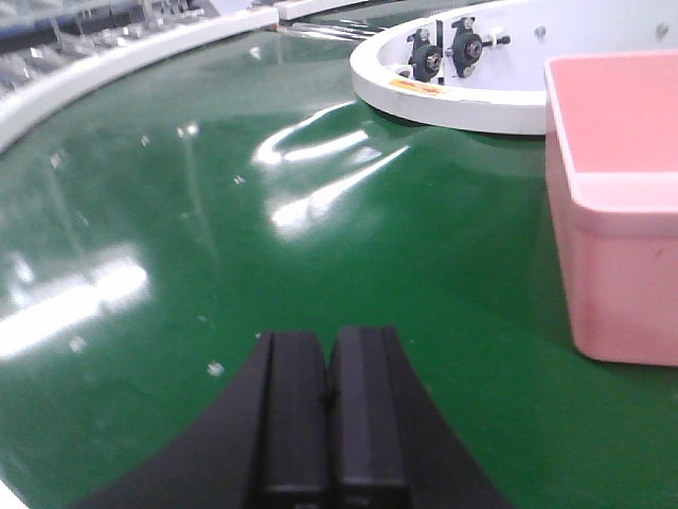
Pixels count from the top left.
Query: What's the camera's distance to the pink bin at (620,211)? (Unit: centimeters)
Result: It's 23.3cm away.
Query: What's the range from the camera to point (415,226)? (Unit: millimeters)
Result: 432mm from the camera.
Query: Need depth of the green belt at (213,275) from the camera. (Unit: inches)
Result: Roughly 16.3in.
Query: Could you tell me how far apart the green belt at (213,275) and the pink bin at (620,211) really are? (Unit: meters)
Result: The distance is about 0.287m.
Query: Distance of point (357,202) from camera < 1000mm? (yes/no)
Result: yes
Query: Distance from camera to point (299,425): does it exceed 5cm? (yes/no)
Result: yes
